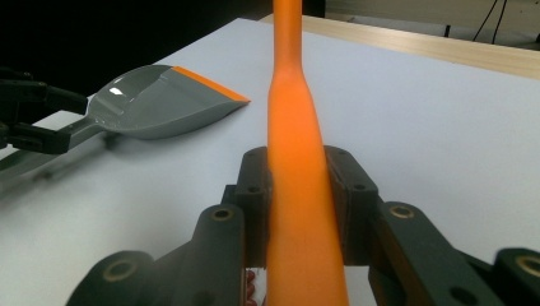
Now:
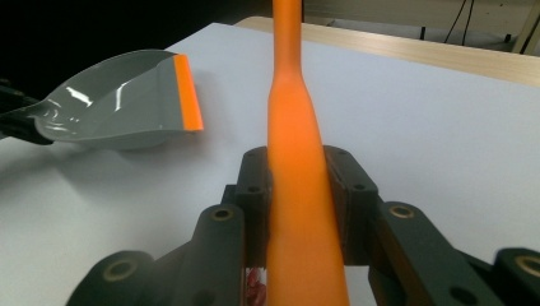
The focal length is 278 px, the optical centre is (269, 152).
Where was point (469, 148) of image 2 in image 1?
[526, 161]
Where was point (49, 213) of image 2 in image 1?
[77, 211]
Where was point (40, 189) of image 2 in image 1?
[68, 185]
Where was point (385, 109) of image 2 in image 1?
[427, 114]
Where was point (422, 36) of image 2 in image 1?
[446, 34]
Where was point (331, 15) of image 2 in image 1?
[353, 12]
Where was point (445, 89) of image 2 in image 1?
[493, 95]
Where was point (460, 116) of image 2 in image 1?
[513, 125]
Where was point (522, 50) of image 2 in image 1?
out of view
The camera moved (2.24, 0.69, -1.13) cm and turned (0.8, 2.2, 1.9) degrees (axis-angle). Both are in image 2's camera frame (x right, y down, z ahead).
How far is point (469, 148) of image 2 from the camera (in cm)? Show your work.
In image 1: (526, 161)
Lens distortion: small
With the camera's turn undone = (526, 161) rotated by (-0.8, -2.2, -1.9) degrees = (507, 156)
Parallax in x = 507 - 469 = 38 px
Pixels from centre = 507 - 269 = 238 px
Depth = (focal length * move right - pixels from centre * move ahead) / parallax = (278 * 2.24 - 238 * (-1.13)) / 38 = (622.72 - (-268.94)) / 38 = 891.66 / 38 = 23.5 cm
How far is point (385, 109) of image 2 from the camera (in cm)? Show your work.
In image 1: (427, 114)
Lens distortion: small
With the camera's turn undone = (427, 114) rotated by (-0.8, -2.2, -1.9) degrees = (412, 114)
Parallax in x = 412 - 385 = 27 px
Pixels from centre = 412 - 269 = 143 px
Depth = (focal length * move right - pixels from centre * move ahead) / parallax = (278 * 2.24 - 143 * (-1.13)) / 27 = (622.72 - (-161.59)) / 27 = 784.31 / 27 = 29.0 cm
